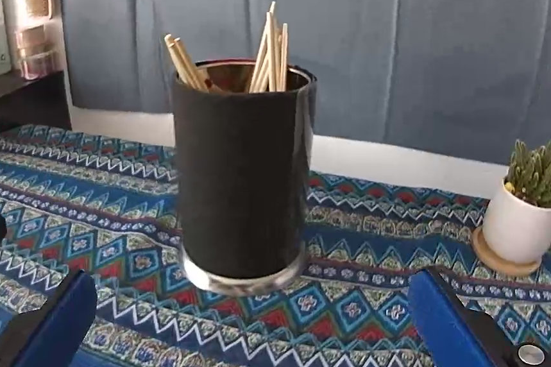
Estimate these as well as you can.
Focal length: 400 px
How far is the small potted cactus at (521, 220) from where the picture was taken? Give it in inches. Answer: The camera is 11.4 in from the small potted cactus at (521, 220).
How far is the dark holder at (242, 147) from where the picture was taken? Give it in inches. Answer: The camera is 10.1 in from the dark holder at (242, 147).
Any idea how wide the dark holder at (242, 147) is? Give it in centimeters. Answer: roughly 9.4 cm
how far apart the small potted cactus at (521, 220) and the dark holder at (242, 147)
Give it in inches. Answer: It's about 10.1 in.
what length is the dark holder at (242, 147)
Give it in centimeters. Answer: Looks like 19.4 cm.
